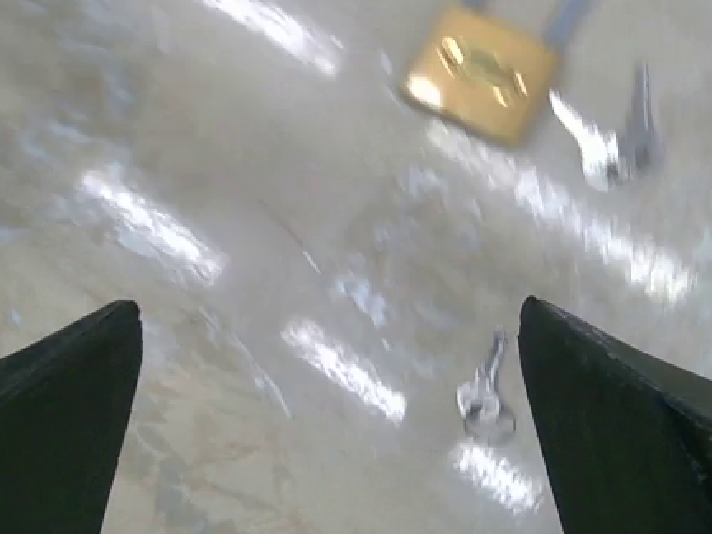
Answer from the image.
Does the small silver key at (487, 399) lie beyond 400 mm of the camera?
nope
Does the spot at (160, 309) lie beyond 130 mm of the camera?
yep
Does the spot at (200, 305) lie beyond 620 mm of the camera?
nope
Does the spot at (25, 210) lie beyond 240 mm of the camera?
yep
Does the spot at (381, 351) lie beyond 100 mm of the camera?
yep
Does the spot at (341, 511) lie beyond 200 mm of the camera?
yep
